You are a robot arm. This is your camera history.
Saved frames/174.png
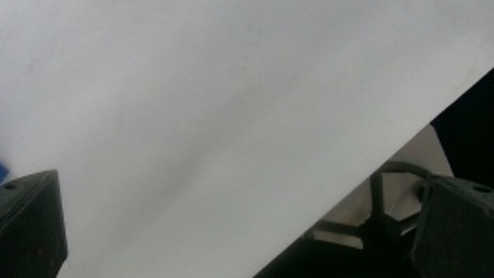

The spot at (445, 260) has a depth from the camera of 10.5 centimeters.
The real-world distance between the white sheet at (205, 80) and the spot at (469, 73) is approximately 14.8 centimeters.
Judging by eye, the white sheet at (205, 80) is 21.3 centimeters from the camera.
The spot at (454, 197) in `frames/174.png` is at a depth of 10.3 centimeters.
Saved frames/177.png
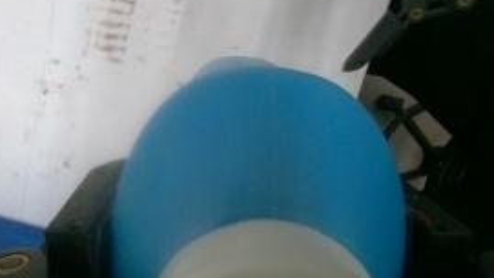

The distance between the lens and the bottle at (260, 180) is 6.8 centimeters.
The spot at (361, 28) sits 39.9 centimeters from the camera.
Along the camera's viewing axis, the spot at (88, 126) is 38.1 centimeters out.
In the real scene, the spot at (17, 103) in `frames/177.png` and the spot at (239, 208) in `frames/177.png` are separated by 38.8 centimeters, point to point.
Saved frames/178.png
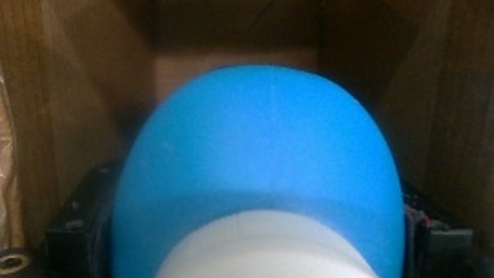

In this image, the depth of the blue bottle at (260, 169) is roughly 7.0 centimeters.
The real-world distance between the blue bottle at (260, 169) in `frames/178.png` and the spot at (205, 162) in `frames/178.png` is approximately 1.0 centimeters.
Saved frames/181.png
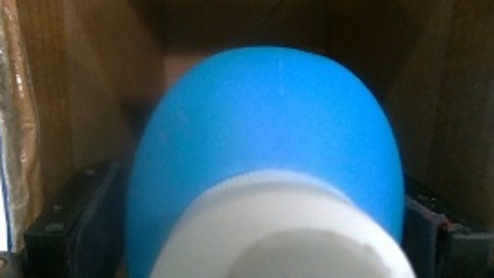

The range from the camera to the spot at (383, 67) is 12.5 centimeters.
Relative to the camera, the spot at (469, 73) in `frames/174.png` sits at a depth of 23.8 centimeters.
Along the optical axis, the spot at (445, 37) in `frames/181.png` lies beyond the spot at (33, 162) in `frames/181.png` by 3.0 centimeters.
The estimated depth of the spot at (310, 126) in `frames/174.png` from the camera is 22.7 centimeters.
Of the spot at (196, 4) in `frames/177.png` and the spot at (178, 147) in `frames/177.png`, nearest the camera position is the spot at (178, 147) in `frames/177.png`.
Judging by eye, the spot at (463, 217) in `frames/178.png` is 7.7 centimeters from the camera.
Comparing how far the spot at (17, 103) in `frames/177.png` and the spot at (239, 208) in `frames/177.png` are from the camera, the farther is the spot at (17, 103) in `frames/177.png`.
